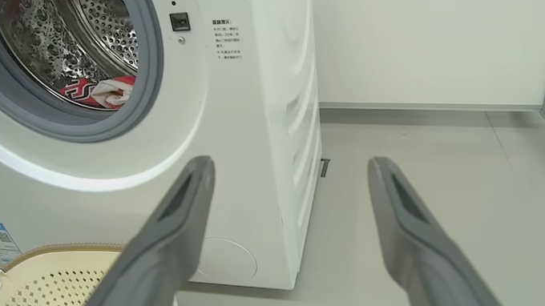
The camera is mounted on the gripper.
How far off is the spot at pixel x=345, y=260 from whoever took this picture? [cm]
~73.1 centimetres

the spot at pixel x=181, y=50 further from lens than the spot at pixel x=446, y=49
No

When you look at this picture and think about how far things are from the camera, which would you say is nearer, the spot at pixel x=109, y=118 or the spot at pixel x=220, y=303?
The spot at pixel x=109, y=118

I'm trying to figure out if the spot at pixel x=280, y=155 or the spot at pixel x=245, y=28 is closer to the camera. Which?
The spot at pixel x=245, y=28

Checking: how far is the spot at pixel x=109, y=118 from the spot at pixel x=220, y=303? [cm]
~36.2 centimetres

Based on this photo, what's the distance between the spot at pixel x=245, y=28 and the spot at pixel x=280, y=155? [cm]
~18.5 centimetres

